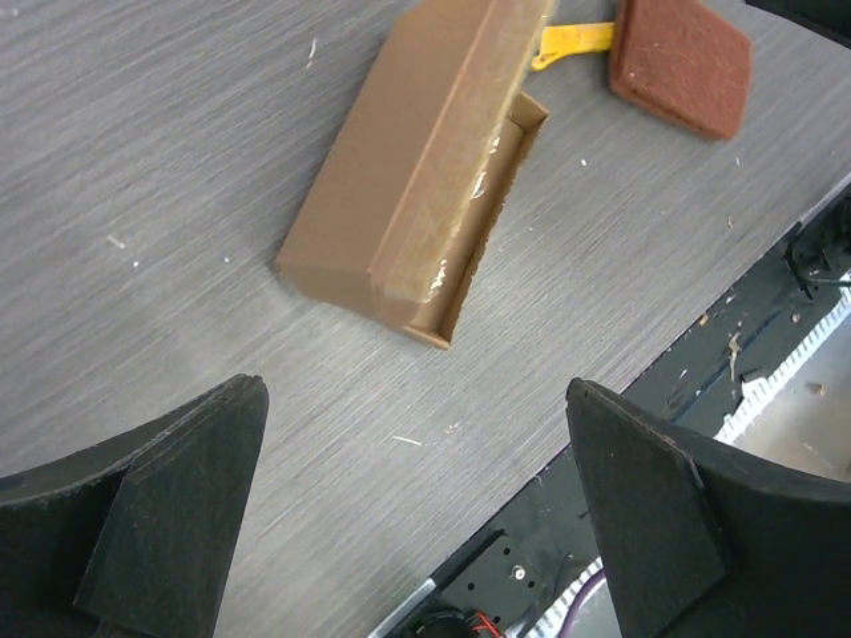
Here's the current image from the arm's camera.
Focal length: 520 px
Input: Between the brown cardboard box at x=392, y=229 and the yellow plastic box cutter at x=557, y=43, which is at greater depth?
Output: yellow plastic box cutter
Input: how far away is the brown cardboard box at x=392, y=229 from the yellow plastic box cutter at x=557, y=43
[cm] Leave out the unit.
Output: 28.6
